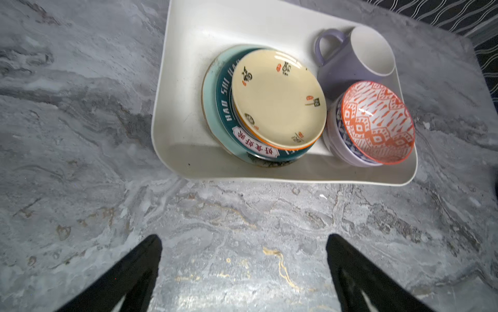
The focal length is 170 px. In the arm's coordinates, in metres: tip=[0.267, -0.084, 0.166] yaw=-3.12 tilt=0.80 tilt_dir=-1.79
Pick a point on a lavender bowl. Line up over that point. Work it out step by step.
Lavender bowl: pixel (331, 143)
Where the gripper would land: (217, 222)
Error right in the picture ≈ 0.175 m
Error up in the picture ≈ 0.109 m
Picture right, in the arm's axes = (cos(yaw), sin(yaw)) = (cos(-3.12), sin(-3.12)) = (-1.000, -0.022)
Picture up, in the arm's axes = (-sin(yaw), cos(yaw)) = (0.022, -1.000)
Move = error right × picture right + error up × picture up = 0.175 × (-1.000, -0.022) + 0.109 × (0.022, -1.000) = (-0.173, -0.113) m
Goal = tip + move = (0.267, -0.084) + (-0.173, -0.113) = (0.094, -0.197) m
Length of the move = √((-0.173)² + (-0.113)²) = 0.207 m
Lined up before moving (within 0.02 m)? 0.207 ≥ 0.02, so no
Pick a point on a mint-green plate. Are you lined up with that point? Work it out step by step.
Mint-green plate: pixel (209, 99)
Where the gripper would land: (217, 222)
Error right in the picture ≈ -0.022 m
Error up in the picture ≈ 0.158 m
Picture right, in the arm's axes = (cos(yaw), sin(yaw)) = (cos(-3.12), sin(-3.12)) = (-1.000, -0.022)
Picture up, in the arm's axes = (-sin(yaw), cos(yaw)) = (0.022, -1.000)
Move = error right × picture right + error up × picture up = -0.022 × (-1.000, -0.022) + 0.158 × (0.022, -1.000) = (0.025, -0.158) m
Goal = tip + move = (0.267, -0.084) + (0.025, -0.158) = (0.292, -0.242) m
Length of the move = √(0.025² + (-0.158)²) = 0.160 m
Lined up (within 0.02 m)? 0.160 ≥ 0.02, so no
